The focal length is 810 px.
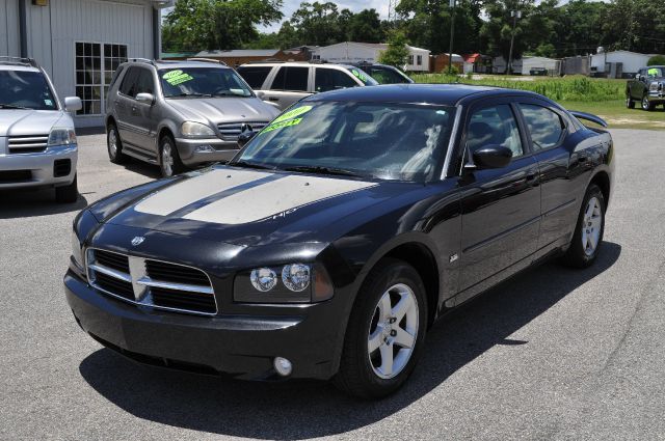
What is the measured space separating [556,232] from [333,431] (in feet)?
9.97

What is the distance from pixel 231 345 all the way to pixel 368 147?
186 centimetres

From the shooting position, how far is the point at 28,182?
30.9 feet

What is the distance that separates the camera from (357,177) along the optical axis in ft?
15.7

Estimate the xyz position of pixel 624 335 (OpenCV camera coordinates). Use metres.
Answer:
(1.91, 0.75, 5.26)

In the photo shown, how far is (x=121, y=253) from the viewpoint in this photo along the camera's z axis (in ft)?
13.1

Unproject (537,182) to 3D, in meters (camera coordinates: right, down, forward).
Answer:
(1.45, -0.27, 5.70)

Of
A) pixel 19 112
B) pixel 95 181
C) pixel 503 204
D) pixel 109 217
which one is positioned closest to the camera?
pixel 109 217

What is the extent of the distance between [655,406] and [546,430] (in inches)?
27.5

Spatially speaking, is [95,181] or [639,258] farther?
[95,181]

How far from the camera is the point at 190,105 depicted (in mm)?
11750

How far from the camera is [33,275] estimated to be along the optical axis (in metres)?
6.51

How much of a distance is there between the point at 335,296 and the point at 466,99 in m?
2.16

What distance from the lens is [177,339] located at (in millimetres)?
3732

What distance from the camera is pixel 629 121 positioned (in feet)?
89.1

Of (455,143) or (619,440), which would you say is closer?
(619,440)

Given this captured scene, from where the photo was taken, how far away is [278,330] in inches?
142

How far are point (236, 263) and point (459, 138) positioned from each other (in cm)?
192

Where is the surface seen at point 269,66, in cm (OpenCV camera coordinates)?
(-132, -324, 1698)

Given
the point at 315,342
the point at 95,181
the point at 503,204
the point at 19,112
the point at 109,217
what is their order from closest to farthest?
the point at 315,342 → the point at 109,217 → the point at 503,204 → the point at 19,112 → the point at 95,181

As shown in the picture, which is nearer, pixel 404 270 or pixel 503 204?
pixel 404 270

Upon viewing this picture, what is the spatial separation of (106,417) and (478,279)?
7.70ft

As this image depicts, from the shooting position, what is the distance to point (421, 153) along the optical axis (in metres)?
4.93
